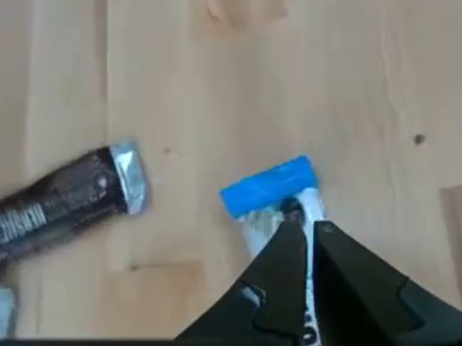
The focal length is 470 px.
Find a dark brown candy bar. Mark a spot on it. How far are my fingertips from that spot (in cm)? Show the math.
Where the fingertips would meet: at (318, 247), depth ≈ 10.9 cm
Dark brown candy bar: at (94, 190), depth ≈ 18.7 cm
Forward = object depth - fingertip depth = 18.7 - 10.9 = 7.8 cm
Right of the fingertips ≈ -8.3 cm
Down from the fingertips ≈ -0.9 cm
Straight-line distance = √(forward² + right² + down²) = √(7.8² + (-8.3)² + (-0.9)²) = 11.4 cm
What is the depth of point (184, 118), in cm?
19.2
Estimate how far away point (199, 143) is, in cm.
18.7
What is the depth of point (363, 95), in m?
0.17
